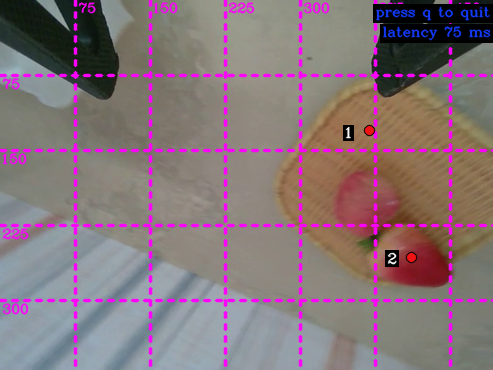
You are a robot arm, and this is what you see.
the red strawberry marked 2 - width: 0.072 meters.
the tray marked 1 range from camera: 0.290 meters.
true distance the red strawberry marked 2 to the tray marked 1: 0.127 meters.
